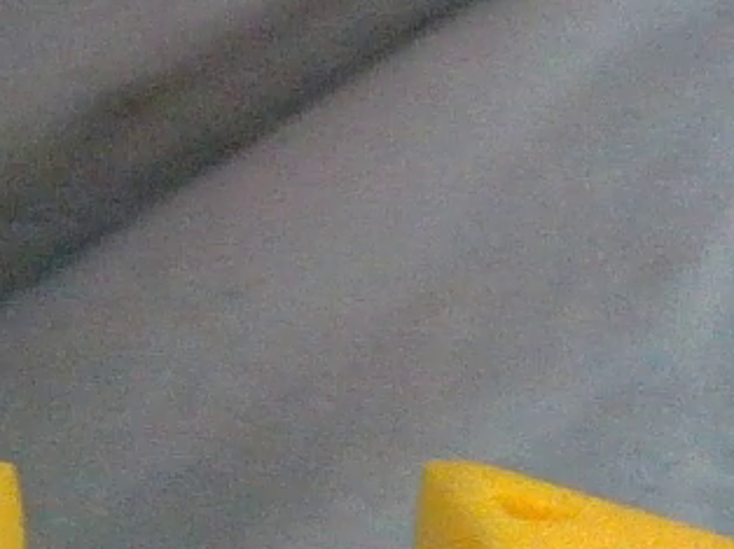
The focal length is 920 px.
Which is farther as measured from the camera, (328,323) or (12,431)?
(328,323)

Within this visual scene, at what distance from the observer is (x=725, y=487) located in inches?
8.90

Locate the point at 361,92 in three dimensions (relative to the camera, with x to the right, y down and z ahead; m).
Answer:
(-0.001, -0.031, 0.157)

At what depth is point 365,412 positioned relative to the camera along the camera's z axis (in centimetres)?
17.0

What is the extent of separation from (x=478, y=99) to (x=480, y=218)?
0.072ft

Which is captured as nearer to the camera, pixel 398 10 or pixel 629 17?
pixel 398 10

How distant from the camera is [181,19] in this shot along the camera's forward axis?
13.8 centimetres

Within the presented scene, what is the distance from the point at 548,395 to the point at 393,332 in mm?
40

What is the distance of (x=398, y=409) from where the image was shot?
0.17m

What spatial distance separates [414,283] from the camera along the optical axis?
0.17 metres

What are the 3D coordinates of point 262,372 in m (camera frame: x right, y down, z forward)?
(-0.018, 0.016, 0.157)

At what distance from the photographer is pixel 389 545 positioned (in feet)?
0.59

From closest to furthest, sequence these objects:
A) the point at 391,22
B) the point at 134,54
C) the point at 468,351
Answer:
the point at 134,54
the point at 391,22
the point at 468,351

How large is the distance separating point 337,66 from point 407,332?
5.0 cm

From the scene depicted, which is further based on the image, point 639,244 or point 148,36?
point 639,244

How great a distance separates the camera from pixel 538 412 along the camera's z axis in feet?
0.63

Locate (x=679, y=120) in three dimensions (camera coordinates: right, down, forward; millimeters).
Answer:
(63, -32, 198)

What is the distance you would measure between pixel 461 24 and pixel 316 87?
0.03 m

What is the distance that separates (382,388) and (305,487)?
2.2cm

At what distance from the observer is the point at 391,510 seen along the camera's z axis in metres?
0.18

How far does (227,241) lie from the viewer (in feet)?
0.49

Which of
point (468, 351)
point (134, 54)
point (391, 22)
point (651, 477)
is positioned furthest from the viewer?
point (651, 477)

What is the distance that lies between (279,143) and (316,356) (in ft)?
0.12
